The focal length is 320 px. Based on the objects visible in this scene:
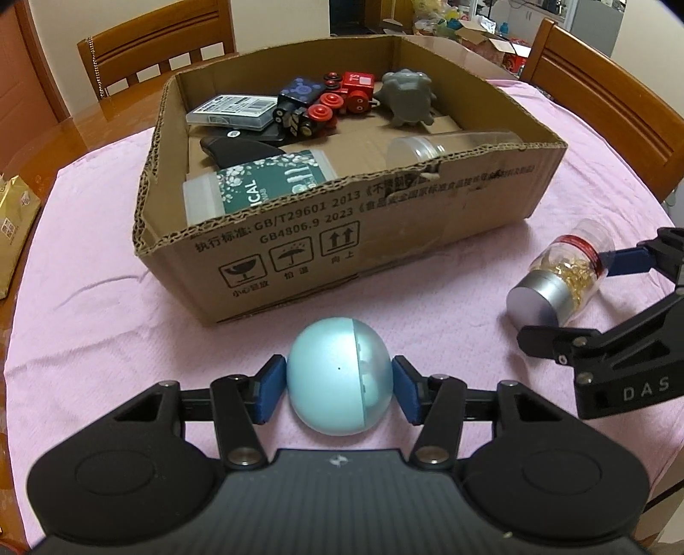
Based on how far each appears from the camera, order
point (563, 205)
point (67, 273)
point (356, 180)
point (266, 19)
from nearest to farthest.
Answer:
point (356, 180) → point (67, 273) → point (563, 205) → point (266, 19)

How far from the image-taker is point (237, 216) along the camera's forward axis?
0.12 metres

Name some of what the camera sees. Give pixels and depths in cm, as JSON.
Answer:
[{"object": "toy train", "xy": [342, 100], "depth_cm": 22.7}, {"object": "cardboard box", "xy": [385, 239], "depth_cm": 16.4}, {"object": "blue egg", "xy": [339, 376], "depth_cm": 13.3}]

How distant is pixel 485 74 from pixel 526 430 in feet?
1.73

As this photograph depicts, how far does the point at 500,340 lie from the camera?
0.17 m

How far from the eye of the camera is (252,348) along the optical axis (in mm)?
167

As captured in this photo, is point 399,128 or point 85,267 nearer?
point 85,267

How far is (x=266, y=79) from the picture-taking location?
10.73 inches

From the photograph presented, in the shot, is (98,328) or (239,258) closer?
(239,258)

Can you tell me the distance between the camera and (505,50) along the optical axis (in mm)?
2044

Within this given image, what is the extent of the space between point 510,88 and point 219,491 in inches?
20.55

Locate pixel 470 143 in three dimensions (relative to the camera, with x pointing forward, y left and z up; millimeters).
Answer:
(166, -80, 87)

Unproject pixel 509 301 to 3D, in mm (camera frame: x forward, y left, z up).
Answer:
(165, -99, -8)

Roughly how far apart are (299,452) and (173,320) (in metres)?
0.15

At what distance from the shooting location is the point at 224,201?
0.15 m

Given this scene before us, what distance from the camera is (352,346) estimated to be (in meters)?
0.14

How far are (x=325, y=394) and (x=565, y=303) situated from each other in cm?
13.2

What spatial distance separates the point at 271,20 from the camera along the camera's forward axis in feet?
4.46
